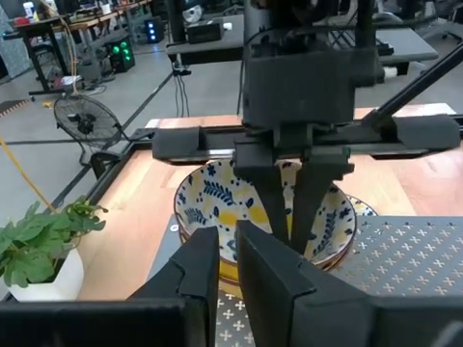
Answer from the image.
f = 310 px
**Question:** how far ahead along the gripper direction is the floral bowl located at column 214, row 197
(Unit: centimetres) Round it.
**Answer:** Approx. 14 cm.

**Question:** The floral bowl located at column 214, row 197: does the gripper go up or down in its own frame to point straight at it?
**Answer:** Down.

